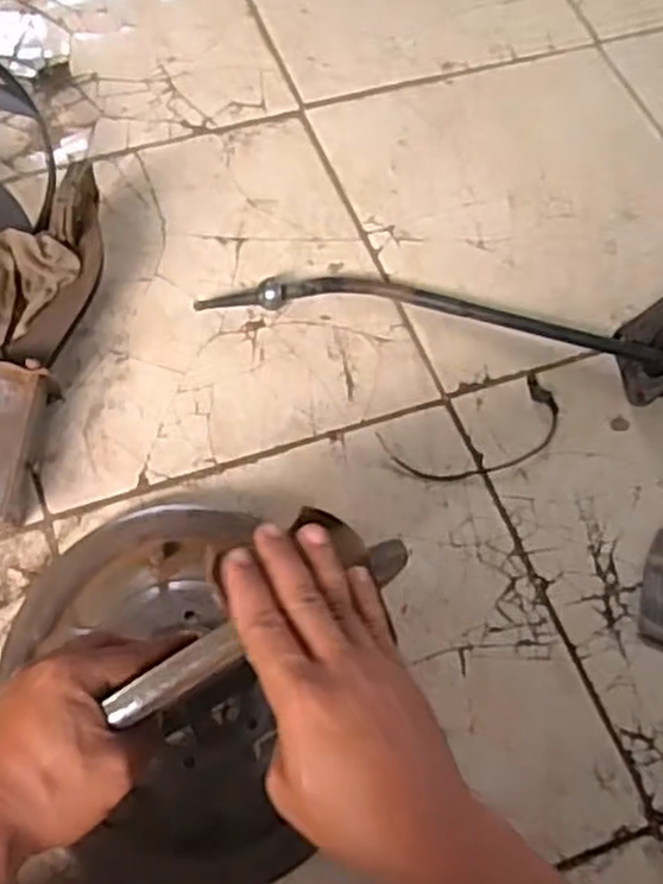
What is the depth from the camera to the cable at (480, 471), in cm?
85.1
